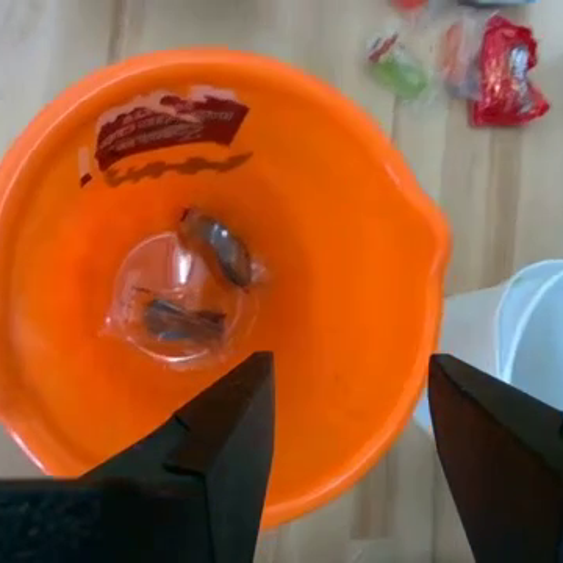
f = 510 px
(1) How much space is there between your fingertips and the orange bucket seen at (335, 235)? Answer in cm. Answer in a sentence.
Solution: The gap is 14.7 cm.
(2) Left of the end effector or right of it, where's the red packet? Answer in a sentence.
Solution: For the red packet, it's right.
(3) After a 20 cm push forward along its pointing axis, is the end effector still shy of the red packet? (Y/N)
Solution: Y.
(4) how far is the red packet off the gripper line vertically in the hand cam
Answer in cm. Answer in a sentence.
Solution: Jog 7.5 cm up.
